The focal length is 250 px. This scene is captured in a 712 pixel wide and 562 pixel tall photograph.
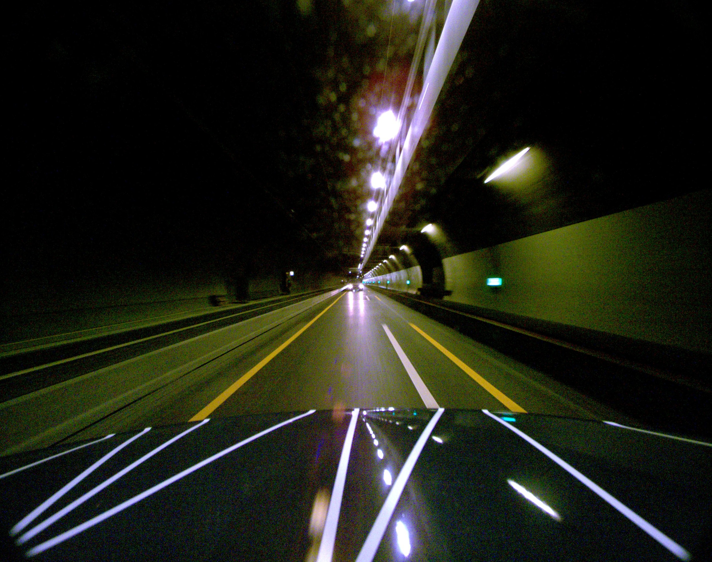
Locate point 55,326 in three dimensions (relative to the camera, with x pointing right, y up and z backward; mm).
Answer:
(-10147, -1415, -8388)

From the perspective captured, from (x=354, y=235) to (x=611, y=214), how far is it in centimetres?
2933

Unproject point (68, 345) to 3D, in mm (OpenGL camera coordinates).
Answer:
(-8664, -1864, -7508)

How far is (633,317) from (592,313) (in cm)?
103

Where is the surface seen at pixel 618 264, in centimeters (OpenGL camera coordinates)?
(642, 46, -616)

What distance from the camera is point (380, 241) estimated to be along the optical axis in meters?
21.8

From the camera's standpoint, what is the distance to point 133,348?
22.8ft

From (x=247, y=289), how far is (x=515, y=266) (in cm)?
2103

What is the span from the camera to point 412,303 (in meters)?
18.0

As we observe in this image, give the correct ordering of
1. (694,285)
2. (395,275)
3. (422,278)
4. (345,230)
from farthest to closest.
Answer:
1. (395,275)
2. (345,230)
3. (422,278)
4. (694,285)

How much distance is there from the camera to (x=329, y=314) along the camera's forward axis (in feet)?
41.6

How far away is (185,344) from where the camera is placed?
7.26 meters

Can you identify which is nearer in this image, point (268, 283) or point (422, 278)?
point (422, 278)

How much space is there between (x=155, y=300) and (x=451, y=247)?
16765mm

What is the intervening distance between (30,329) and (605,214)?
54.5ft

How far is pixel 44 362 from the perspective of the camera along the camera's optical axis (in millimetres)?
5843

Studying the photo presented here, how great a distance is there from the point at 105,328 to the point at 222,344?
8.35 m

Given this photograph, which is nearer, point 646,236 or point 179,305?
point 646,236

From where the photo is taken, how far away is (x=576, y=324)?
721 cm

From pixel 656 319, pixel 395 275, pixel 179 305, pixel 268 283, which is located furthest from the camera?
pixel 395 275

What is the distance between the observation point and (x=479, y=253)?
42.1ft

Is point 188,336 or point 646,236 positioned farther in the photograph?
point 188,336

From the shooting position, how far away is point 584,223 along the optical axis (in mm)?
6800
